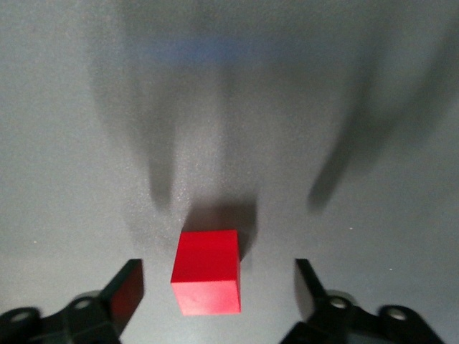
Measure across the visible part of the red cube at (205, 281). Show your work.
Real span ~ 4.6 cm
Edge pixels: (203, 231), (207, 313)
Span in pixels = sqrt((207 - 203)**2 + (313 - 231)**2) = 82 px
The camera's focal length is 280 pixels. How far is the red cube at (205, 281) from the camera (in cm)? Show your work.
Depth = focal length * real span / span in pixels = 280 * 4.6 / 82 = 15.7 cm
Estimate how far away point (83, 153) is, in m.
0.137
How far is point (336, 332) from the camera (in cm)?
8.9
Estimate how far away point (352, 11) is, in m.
0.099
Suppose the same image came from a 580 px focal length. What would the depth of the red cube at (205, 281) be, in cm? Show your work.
Depth = focal length * real span / span in pixels = 580 * 4.6 / 82 = 32.5 cm
